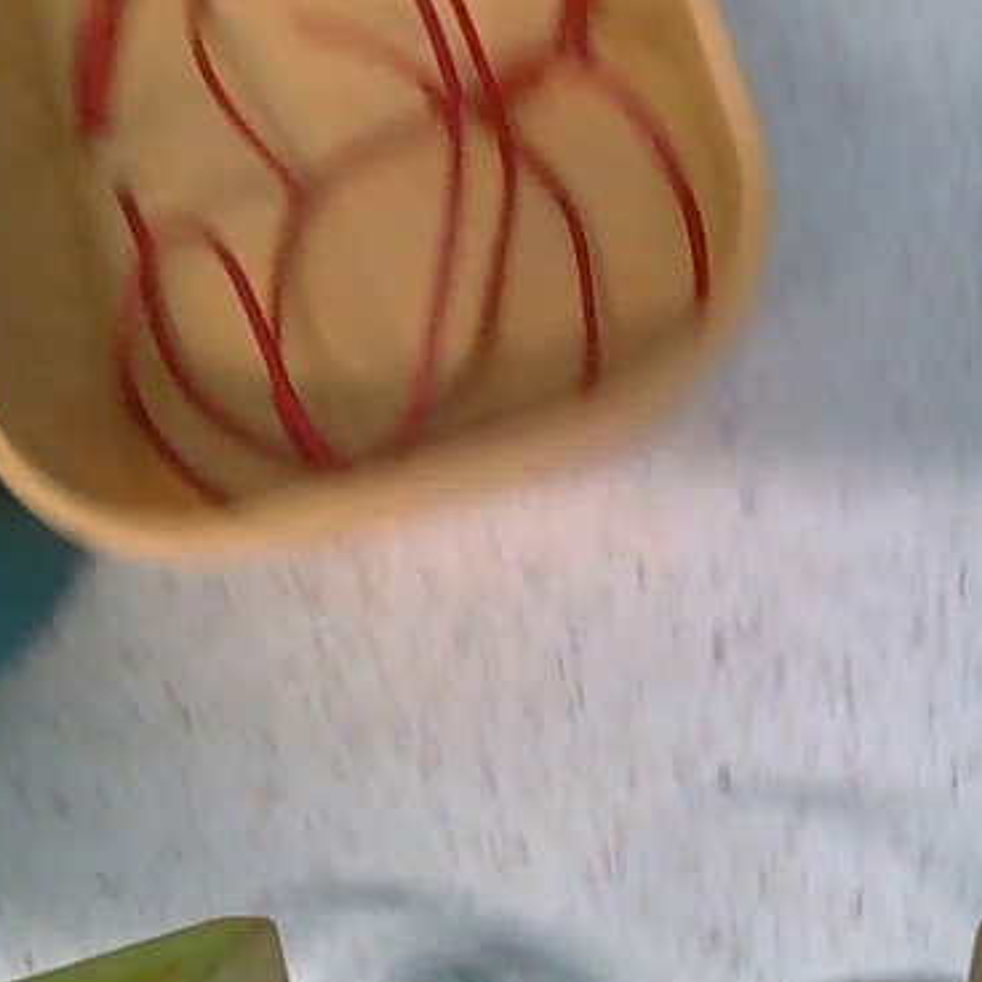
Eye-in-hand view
To narrow the gripper's gap from the yellow tray located at (30, 134), is a move to the left or to the right needed?
Left.
Would a 35 centimetres forward shift leave the gripper's fingertips short of the yellow tray located at (30, 134)?
No.
